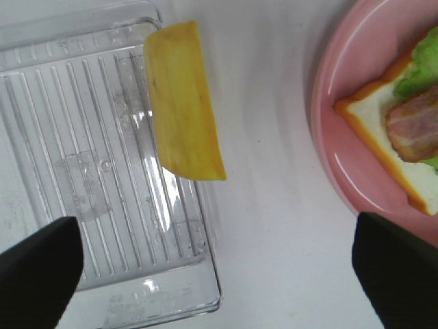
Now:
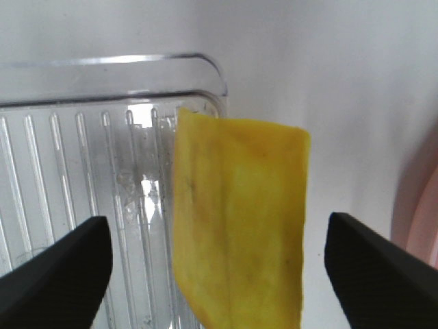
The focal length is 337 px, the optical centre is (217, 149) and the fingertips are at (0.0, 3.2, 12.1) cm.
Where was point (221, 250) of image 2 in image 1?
[173, 112]
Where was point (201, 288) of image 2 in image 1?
[170, 148]
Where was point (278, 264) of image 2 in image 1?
[197, 101]
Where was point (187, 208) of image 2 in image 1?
[154, 99]
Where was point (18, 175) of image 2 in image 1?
[51, 107]
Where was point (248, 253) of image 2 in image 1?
[184, 103]
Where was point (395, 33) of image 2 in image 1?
out of view
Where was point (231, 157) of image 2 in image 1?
[165, 48]
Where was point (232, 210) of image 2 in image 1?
[172, 82]
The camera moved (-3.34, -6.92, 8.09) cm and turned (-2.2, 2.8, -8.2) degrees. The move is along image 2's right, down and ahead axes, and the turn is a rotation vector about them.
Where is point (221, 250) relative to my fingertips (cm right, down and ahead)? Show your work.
Same point in image 1: (173, 112)
Lens distortion: small
Without the rotation = (173, 112) rotated by (2.2, -2.8, 8.2) degrees = (163, 91)
Shift in y = 91 − 250 = -159 px
Pixels from centre = 91 − 149 = -58 px
Depth = (focal length × move down − pixels from centre × move ahead) ÷ shift = (337 × (-6.92) − (-58) × 8.09) ÷ (-159) = (-2332.04 − (-469.22)) ÷ (-159) = -1862.82 ÷ (-159) = 11.7 cm
Right of the camera = (x − centre x) × depth ÷ focal length = (221 − 217) × 11.7 ÷ 337 = 0.1 cm
Down from the camera = (y − centre y) × depth ÷ focal length = (250 − 149) × 11.7 ÷ 337 = 3.5 cm
Offset = (right, down, depth) − fingertips = (0.1, 3.5, 11.7) − (0.0, 3.2, 12.1) = (0.1, 0.3, -0.4) cm
Between the fingers? yes
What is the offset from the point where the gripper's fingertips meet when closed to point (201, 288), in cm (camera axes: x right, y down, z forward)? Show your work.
Same point in image 1: (170, 148)
Lens distortion: small
Without the rotation = (170, 148) rotated by (2.2, -2.8, 8.2) degrees = (155, 127)
Shift in y = 127 − 288 = -161 px
Pixels from centre = 127 − 149 = -22 px
Depth = (focal length × move down − pixels from centre × move ahead) ÷ shift = (337 × (-6.92) − (-22) × 8.09) ÷ (-161) = (-2332.04 − (-177.98)) ÷ (-161) = -2154.06 ÷ (-161) = 13.4 cm
Right of the camera = (x − centre x) × depth ÷ focal length = (201 − 217) × 13.4 ÷ 337 = -0.6 cm
Down from the camera = (y − centre y) × depth ÷ focal length = (288 − 149) × 13.4 ÷ 337 = 5.5 cm
Offset = (right, down, depth) − fingertips = (-0.6, 5.5, 13.4) − (0.0, 3.2, 12.1) = (-0.6, 2.3, 1.3) cm
Between the fingers? no
